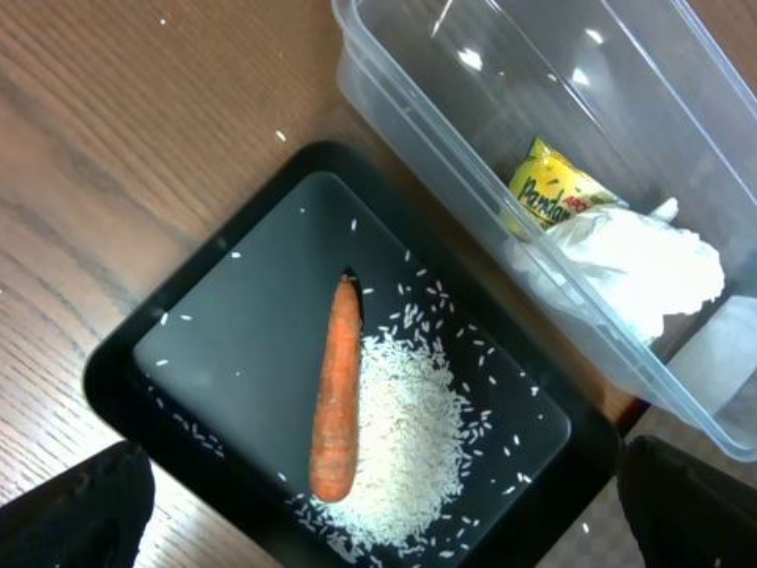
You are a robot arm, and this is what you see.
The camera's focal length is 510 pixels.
Would you say the black tray at (213,407) is left or right of the gripper? left
If the hand keeps moving straight where it points, how far until the fingertips are level with the black tray at (213,407)? 166 millimeters
